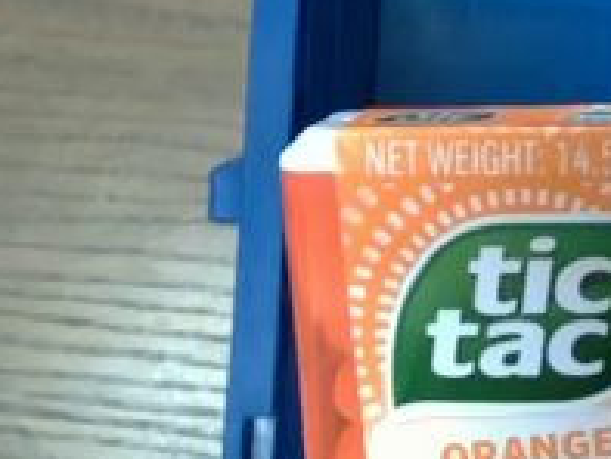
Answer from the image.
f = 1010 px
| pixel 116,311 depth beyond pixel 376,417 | 17 cm. |
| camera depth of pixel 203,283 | 24 cm. |
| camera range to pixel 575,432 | 7 cm. |
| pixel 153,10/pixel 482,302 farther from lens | Pixel 153,10. |
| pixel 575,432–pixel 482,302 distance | 1 cm. |
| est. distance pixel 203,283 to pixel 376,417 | 17 cm. |
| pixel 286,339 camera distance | 16 cm. |
